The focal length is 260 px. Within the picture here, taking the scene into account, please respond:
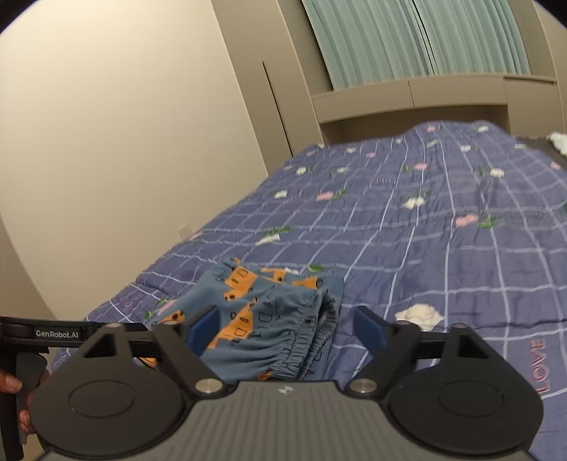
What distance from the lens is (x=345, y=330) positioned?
25.8cm

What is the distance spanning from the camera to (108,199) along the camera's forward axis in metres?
1.113

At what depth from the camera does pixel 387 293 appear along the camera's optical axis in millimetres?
289

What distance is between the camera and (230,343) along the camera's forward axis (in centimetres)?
25.8

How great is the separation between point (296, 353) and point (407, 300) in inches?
5.32

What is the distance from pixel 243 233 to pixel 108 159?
1064 millimetres

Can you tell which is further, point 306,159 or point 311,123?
point 311,123

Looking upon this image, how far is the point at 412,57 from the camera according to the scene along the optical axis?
150.4 centimetres

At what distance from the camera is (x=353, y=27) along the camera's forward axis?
5.143 ft

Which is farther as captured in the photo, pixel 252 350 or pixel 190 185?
pixel 190 185

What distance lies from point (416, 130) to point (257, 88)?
1.346 meters

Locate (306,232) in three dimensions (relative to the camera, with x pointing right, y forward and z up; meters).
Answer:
(0.037, 0.492, 0.027)

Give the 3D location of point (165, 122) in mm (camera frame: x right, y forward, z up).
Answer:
(-738, 1352, 753)

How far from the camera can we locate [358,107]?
1.575 meters

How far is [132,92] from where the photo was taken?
1.128 m

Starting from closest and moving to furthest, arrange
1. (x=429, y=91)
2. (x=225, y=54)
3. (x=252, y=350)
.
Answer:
(x=252, y=350), (x=429, y=91), (x=225, y=54)

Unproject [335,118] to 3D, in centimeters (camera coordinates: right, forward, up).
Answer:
(34.3, 170.0, 91.0)

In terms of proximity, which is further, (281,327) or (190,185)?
(190,185)

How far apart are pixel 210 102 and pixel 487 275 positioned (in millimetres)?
1915

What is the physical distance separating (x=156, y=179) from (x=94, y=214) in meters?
0.428

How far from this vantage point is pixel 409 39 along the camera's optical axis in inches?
56.09

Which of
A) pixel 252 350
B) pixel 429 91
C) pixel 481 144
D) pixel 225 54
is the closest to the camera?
pixel 252 350

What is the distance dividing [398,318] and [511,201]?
334 mm
